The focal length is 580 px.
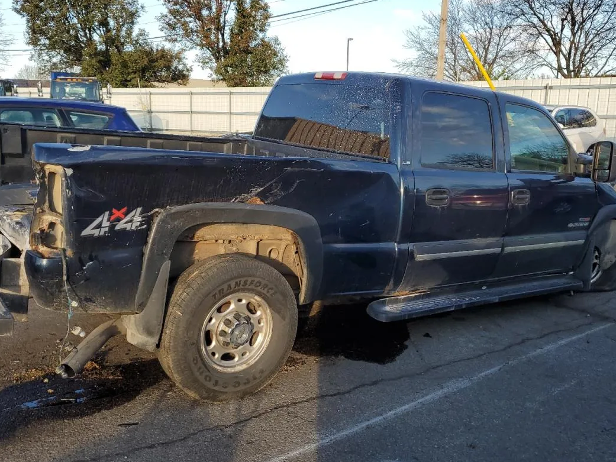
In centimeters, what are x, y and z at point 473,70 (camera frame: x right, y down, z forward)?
(1104, -1069, 3897)

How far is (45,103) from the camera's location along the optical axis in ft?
23.8

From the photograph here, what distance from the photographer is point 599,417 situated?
3478 millimetres

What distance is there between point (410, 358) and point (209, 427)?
1686 millimetres

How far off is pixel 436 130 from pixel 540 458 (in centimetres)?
225

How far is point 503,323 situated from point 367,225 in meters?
1.98

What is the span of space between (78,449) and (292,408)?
1.18 meters

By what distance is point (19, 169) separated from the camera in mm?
4401

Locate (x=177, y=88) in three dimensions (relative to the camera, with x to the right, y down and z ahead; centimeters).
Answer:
(-615, -673, 2735)

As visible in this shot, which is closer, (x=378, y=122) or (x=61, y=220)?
(x=61, y=220)

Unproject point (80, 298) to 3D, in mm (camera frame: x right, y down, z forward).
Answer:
(-1155, 342, 2924)

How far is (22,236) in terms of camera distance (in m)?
3.36

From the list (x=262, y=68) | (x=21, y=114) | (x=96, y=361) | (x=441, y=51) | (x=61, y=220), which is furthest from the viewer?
(x=262, y=68)

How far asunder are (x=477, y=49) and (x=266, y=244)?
4205cm

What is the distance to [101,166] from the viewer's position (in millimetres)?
2802

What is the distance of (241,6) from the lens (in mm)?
31121

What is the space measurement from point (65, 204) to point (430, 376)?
2.57 metres

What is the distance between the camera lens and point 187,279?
10.7 feet

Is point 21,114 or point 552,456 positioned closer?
point 552,456

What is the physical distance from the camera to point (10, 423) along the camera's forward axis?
3086 millimetres

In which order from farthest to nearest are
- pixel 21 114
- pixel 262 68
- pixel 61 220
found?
pixel 262 68 > pixel 21 114 > pixel 61 220

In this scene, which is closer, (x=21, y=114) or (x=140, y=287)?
(x=140, y=287)

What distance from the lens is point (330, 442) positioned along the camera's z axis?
10.1ft
